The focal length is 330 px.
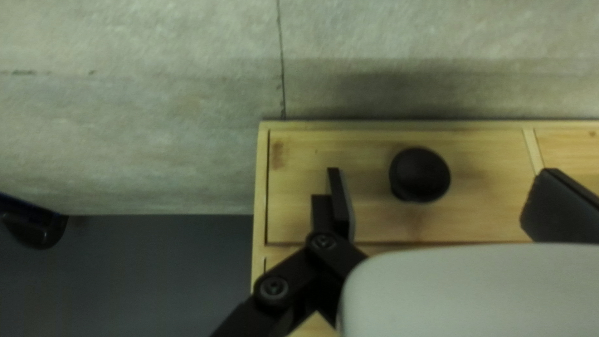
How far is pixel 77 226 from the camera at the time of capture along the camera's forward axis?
1.519 ft

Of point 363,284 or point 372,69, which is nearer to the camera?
point 363,284

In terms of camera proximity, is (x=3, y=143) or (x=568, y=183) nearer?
(x=568, y=183)

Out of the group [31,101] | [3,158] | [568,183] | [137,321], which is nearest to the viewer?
[568,183]

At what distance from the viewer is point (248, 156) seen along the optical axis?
0.265 metres

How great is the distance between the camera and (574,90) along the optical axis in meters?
0.181

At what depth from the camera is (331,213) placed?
124 mm

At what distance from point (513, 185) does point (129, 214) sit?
456mm

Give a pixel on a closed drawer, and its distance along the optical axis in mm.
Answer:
[480,218], 181 mm

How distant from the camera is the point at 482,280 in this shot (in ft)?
0.238

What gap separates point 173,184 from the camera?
329mm

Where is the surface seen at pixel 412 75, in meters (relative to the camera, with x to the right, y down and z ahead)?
(0.057, -0.047, 0.168)

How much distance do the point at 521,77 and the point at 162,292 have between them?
0.456 meters

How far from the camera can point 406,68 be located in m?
0.163

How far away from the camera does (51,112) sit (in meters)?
0.200

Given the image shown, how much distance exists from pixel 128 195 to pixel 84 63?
0.239 meters

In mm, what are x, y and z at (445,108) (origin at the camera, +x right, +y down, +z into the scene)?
(86, -36, 197)

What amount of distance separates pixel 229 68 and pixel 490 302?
141 mm
